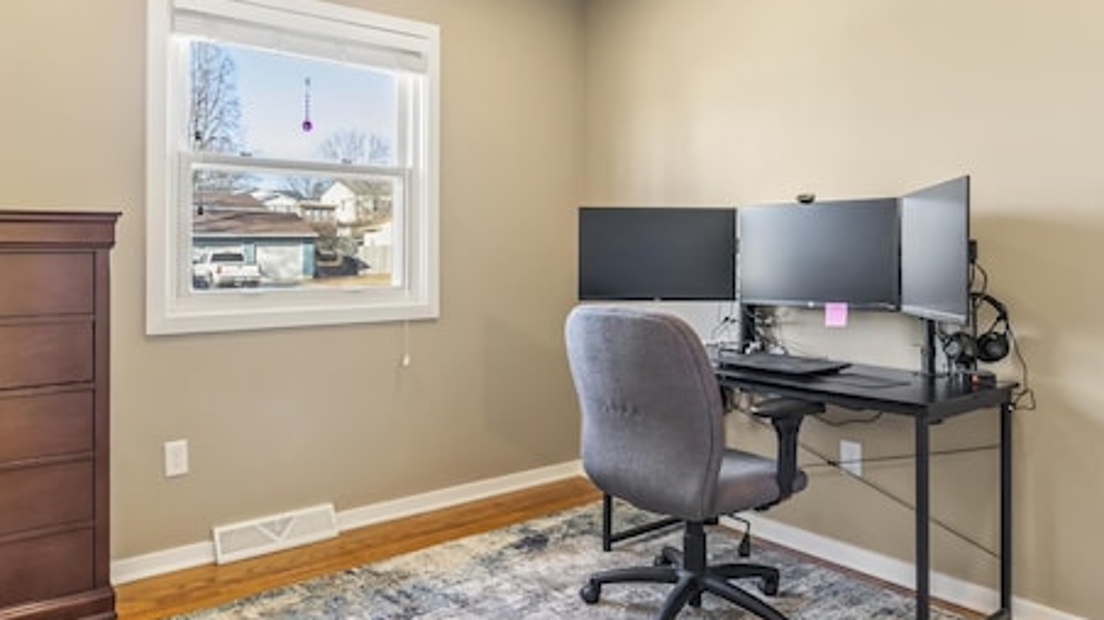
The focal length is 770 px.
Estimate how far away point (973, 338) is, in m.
2.500
